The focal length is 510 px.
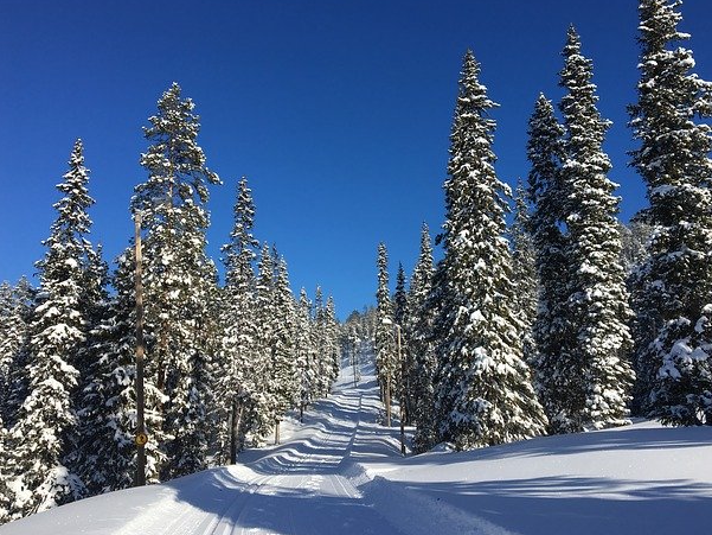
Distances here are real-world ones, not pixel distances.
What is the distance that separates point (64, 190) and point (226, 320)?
15577mm

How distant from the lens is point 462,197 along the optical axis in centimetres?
2595

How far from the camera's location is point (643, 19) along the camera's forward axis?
840 inches

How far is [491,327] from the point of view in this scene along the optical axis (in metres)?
24.0

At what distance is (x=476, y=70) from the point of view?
92.3ft

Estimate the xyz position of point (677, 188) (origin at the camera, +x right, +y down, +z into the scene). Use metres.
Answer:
(11.76, -2.90, 18.69)

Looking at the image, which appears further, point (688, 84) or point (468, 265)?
point (468, 265)

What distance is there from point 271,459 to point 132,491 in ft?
79.7

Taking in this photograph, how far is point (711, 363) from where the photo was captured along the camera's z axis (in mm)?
17403

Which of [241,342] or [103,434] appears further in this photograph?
[241,342]

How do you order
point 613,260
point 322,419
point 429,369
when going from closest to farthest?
point 613,260, point 429,369, point 322,419

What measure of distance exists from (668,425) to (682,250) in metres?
6.40

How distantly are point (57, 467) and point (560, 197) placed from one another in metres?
28.7

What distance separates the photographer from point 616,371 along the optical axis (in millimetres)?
22943

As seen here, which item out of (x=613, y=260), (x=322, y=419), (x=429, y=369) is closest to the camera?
(x=613, y=260)

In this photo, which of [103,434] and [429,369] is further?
[429,369]

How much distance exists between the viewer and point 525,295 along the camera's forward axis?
3935 cm

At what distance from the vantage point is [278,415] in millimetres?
56734

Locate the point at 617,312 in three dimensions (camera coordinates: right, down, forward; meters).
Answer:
(12.30, 2.12, 23.92)

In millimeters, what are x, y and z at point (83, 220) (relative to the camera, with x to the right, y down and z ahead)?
(-15111, -2623, 28094)

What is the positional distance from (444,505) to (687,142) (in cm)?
1684

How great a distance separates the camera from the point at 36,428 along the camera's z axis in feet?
80.7

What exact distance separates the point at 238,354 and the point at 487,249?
801 inches
